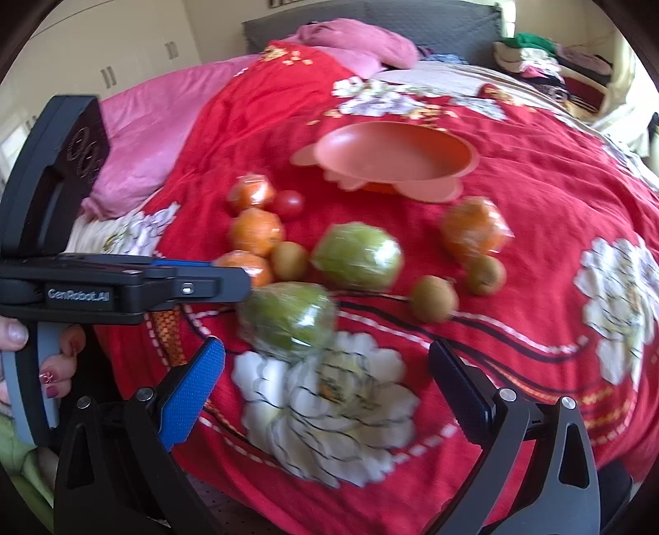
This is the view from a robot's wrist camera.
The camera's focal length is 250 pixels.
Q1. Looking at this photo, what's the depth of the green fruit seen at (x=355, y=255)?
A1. 13.5 centimeters

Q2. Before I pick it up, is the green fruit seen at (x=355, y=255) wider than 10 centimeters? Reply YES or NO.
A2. NO

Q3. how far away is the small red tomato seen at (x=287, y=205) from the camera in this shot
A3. 19.7 centimeters

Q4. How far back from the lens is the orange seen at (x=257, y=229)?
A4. 16.9 centimeters

